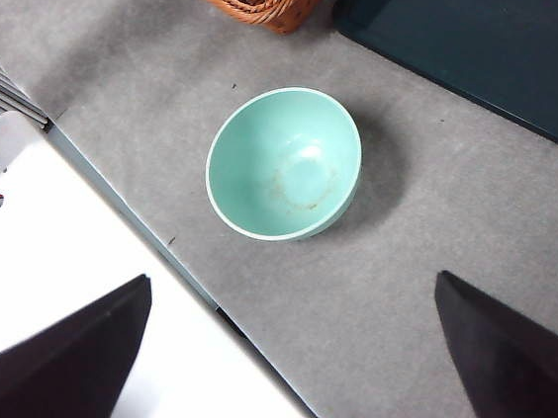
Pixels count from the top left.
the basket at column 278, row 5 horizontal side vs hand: left
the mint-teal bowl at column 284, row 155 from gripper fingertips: 26.2cm
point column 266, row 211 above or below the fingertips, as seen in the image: above
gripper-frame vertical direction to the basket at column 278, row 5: up
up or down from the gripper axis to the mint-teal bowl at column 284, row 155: down
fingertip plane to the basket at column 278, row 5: 29.5cm
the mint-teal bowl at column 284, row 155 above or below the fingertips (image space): above
